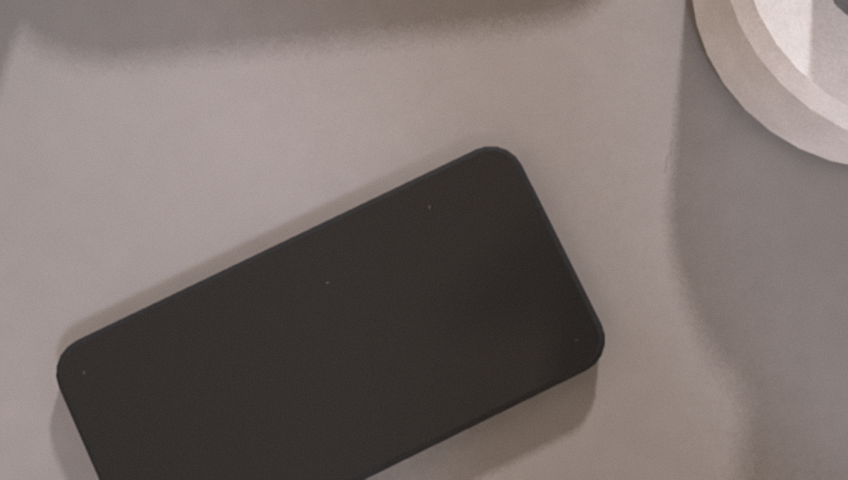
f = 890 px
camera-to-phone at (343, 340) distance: 9.9 in
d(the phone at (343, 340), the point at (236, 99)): 3.1 in
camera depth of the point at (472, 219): 10.0 in
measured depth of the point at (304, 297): 9.9 in
